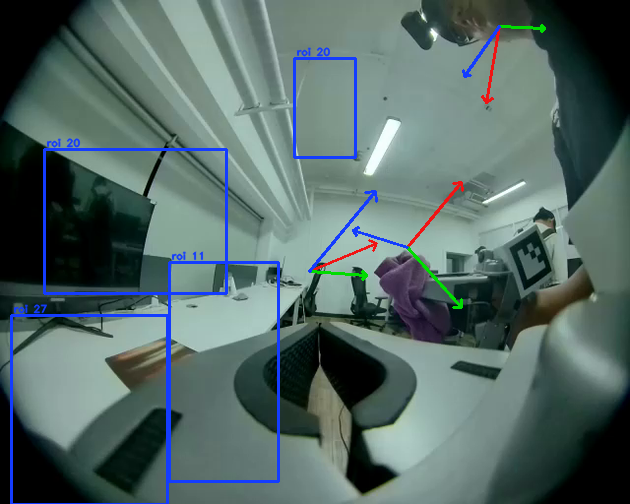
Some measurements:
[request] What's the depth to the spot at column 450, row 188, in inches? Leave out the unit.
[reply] 110
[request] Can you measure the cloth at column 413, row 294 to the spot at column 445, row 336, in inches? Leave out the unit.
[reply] 3
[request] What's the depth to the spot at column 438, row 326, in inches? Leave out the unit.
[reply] 6
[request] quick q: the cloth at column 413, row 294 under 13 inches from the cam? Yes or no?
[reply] yes
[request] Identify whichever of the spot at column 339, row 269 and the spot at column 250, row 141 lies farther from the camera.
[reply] spot at column 339, row 269
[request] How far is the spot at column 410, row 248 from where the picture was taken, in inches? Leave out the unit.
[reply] 125
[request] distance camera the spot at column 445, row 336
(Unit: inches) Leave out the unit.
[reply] 6
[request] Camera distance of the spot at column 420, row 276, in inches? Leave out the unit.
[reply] 7
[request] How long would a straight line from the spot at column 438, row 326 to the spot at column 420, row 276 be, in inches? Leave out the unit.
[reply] 3
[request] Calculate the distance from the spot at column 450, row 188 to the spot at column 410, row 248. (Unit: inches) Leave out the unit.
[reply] 74
